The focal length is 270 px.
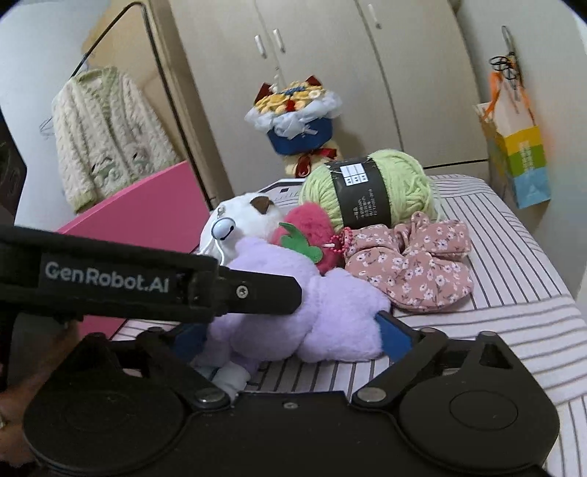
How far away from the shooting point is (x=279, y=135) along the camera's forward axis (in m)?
0.71

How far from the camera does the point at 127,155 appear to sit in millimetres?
966

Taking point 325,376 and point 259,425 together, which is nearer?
point 259,425

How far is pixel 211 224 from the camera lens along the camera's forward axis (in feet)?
0.75

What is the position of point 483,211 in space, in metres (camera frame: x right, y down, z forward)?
(0.202, -0.045, 0.233)

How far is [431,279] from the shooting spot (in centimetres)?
14.3

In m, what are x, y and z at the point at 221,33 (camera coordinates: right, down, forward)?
(-0.271, -0.857, 0.779)

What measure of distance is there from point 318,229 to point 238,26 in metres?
1.04

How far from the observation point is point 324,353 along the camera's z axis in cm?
13.2

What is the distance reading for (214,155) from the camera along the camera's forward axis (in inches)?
49.23

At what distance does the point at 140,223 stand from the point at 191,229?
0.281ft

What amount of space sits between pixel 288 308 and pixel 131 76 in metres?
1.53

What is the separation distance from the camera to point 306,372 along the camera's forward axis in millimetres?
139

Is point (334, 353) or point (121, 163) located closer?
point (334, 353)

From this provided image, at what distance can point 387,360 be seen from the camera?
129mm

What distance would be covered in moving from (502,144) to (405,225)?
0.47 metres

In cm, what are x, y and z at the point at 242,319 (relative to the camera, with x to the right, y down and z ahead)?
(-2.3, 3.2, 12.9)

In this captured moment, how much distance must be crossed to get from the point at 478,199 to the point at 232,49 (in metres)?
1.01

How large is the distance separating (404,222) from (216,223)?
154mm

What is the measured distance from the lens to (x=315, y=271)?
14.5 cm

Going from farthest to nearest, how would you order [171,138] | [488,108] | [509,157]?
[171,138]
[488,108]
[509,157]

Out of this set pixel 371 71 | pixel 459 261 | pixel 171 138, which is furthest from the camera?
pixel 171 138

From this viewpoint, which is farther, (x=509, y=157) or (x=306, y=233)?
(x=509, y=157)
